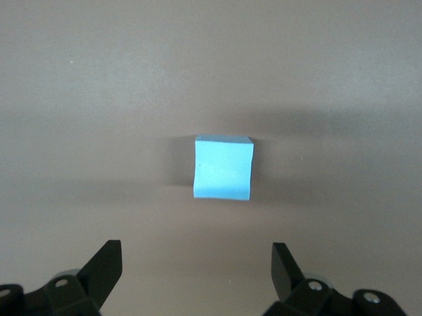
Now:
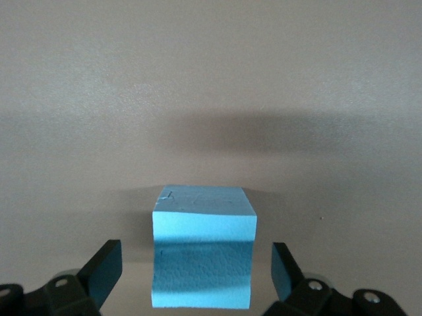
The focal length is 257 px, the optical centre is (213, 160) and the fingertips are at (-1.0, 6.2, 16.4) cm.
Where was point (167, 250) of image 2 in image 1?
[202, 164]
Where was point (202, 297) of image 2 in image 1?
[222, 191]
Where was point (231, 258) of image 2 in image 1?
[238, 168]
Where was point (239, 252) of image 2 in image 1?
[243, 165]
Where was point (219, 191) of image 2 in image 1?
[233, 137]
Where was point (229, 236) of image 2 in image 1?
[237, 156]
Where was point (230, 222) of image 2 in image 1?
[238, 148]
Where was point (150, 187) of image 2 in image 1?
[189, 136]
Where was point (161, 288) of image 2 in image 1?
[199, 184]
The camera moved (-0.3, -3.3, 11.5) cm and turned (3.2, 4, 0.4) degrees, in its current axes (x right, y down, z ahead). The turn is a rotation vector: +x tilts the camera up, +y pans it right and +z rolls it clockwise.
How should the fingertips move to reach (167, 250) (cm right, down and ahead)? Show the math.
Match in image 1: (202, 164)
Lens distortion: small
Corrected for the turn = (202, 164) rotated by (-3.2, -4, -0.4) degrees = (184, 179)
Disparity in y = 179 - 250 = -71 px
Pixels from centre = 179 - 160 = 19 px
Depth = (focal length × move down - pixels from centre × move ahead) / disparity = (257 × (-3.3) - 19 × 11.5) / (-71) = (-848.1 - 218.5) / (-71) = -1066.6 / (-71) = 15.0 cm
Right of the camera = (x - centre x) × depth / focal length = (167 - 213) × 15.0 / 257 = -2.7 cm
Down from the camera = (y - centre y) × depth / focal length = (250 - 160) × 15.0 / 257 = 5.3 cm
From the fingertips = (right, down, depth) - fingertips = (-2.7, 5.3, 15.0) - (-1.0, 6.2, 16.4) = (-1.7, -0.9, -1.4) cm
Between the fingers? maybe
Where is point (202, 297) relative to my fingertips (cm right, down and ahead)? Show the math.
Match in image 1: (222, 191)
Lens distortion: small
Corrected for the turn = (222, 191) rotated by (-3.2, -4, -0.4) degrees = (204, 206)
Disparity in y = 206 - 297 = -91 px
Pixels from centre = 206 - 160 = 46 px
Depth = (focal length × move down - pixels from centre × move ahead) / disparity = (257 × (-3.3) - 46 × 11.5) / (-91) = (-848.1 - 529) / (-91) = -1377.1 / (-91) = 15.1 cm
Right of the camera = (x - centre x) × depth / focal length = (202 - 213) × 15.1 / 257 = -0.6 cm
Down from the camera = (y - centre y) × depth / focal length = (297 - 160) × 15.1 / 257 = 8.0 cm
From the fingertips = (right, down, depth) - fingertips = (-0.6, 8.0, 15.1) - (-1.0, 6.2, 16.4) = (0.4, 1.8, -1.3) cm
Between the fingers? no
